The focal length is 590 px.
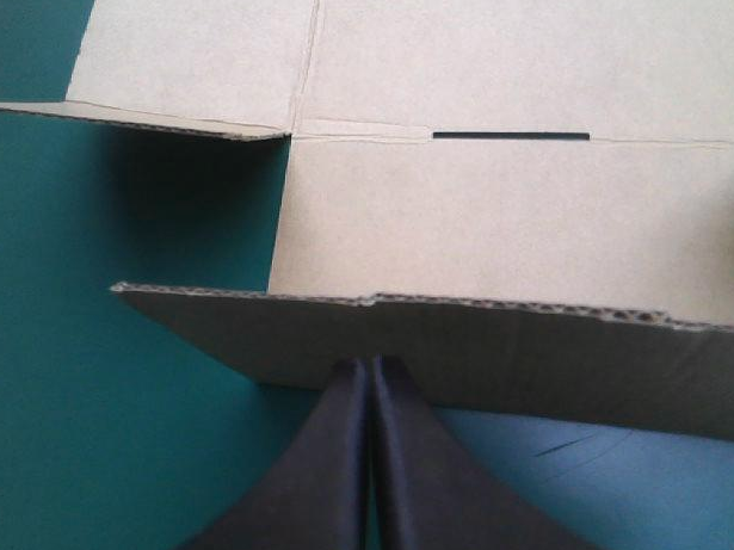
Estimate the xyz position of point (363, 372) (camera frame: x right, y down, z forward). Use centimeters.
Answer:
(-0.1, 1.8, 10.8)

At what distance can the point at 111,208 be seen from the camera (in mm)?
251

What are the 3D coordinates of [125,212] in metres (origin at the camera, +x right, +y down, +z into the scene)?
(-0.102, -0.026, 0.249)

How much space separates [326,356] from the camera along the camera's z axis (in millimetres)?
166

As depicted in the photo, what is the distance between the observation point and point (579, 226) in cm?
21.9

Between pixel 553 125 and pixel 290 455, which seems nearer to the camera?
pixel 290 455

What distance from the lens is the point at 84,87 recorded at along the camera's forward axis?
0.881 feet

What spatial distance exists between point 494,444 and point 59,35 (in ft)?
0.863

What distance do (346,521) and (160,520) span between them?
177 mm

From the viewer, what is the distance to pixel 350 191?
0.778 ft

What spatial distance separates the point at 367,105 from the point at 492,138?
0.053 m

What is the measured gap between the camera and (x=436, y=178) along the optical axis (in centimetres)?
23.3

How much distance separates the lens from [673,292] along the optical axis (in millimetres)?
208

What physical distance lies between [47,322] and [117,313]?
3.1cm

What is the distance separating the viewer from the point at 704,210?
21.3 cm

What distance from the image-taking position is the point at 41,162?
26.2 centimetres

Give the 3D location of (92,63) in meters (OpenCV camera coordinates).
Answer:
(-0.126, -0.097, 0.269)

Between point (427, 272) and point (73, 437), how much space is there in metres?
0.149

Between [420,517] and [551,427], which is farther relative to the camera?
[551,427]

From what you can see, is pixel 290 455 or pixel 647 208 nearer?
pixel 290 455

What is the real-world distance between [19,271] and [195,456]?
11.2 centimetres
